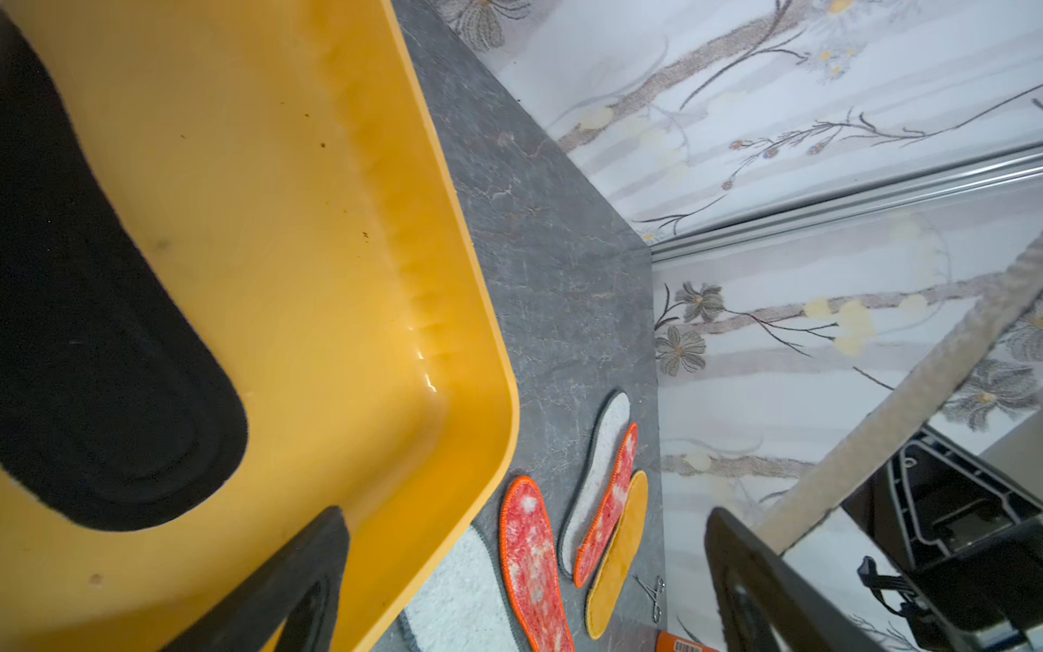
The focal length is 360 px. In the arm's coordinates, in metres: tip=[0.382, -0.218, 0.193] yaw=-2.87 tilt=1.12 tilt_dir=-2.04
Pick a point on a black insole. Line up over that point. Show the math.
Black insole: pixel (121, 408)
Spot straight below the gripper: (266, 476)
Error right in the picture ≈ -0.058 m
Error up in the picture ≈ 0.031 m
Picture right, in the arm's axes = (cos(yaw), sin(yaw)) = (cos(-2.87), sin(-2.87)) = (-0.963, -0.268)
Picture up, in the arm's axes = (-sin(yaw), cos(yaw)) = (0.268, -0.963)
Move = error right × picture right + error up × picture up = -0.058 × (-0.963, -0.268) + 0.031 × (0.268, -0.963) = (0.064, -0.014) m
New position = tip + move = (0.382, -0.218) + (0.064, -0.014) = (0.446, -0.232) m
Length of the move = √(0.064² + (-0.014)²) = 0.066 m
Lined up to begin with (within 0.02 m)? 0.066 ≥ 0.02, so no
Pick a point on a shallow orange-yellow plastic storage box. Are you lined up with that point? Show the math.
Shallow orange-yellow plastic storage box: pixel (247, 112)
Spot straight below the gripper: (266, 476)
Error right in the picture ≈ -0.040 m
Error up in the picture ≈ 0.179 m
Picture right, in the arm's axes = (cos(yaw), sin(yaw)) = (cos(-2.87), sin(-2.87)) = (-0.963, -0.268)
Picture up, in the arm's axes = (-sin(yaw), cos(yaw)) = (0.268, -0.963)
Move = error right × picture right + error up × picture up = -0.040 × (-0.963, -0.268) + 0.179 × (0.268, -0.963) = (0.086, -0.162) m
New position = tip + move = (0.382, -0.218) + (0.086, -0.162) = (0.468, -0.380) m
Length of the move = √(0.086² + (-0.162)²) = 0.183 m
Lined up (within 0.02 m)? 0.183 ≥ 0.02, so no
